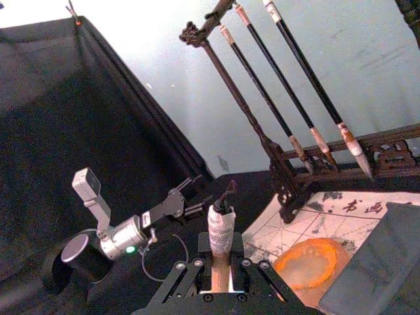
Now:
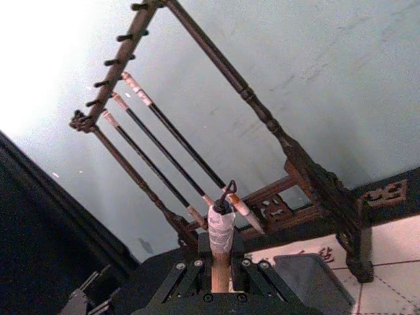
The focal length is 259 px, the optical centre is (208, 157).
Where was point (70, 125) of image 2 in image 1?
[180, 37]
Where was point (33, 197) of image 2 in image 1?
[131, 104]
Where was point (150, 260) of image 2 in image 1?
[225, 177]
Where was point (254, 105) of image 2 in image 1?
[419, 30]
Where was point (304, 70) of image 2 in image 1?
out of view
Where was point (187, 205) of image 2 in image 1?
[289, 134]
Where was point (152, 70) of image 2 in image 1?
out of view
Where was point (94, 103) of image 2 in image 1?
[212, 15]
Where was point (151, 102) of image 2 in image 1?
[280, 19]
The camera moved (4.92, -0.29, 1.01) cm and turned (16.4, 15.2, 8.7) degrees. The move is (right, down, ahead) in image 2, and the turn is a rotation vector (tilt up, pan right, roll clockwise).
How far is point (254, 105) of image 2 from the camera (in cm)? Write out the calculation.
Same point in image 1: (419, 30)
Lens distortion: small
Corrected for the turn = (419, 30) rotated by (-16.4, -15.2, -8.7) degrees = (299, 105)
Disparity in x = 299 - 254 = 45 px
Pixels from centre = 299 - 208 = 91 px
Depth = (focal length * move right - pixels from centre * move ahead) / disparity = (259 * 4.92 - 91 * 1.01) / 45 = (1274.28 - 91.91) / 45 = 1182.37 / 45 = 26.3 cm
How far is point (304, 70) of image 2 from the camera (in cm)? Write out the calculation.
Same point in image 1: out of view, so can't triangulate
Depth ≈ 32.4 cm
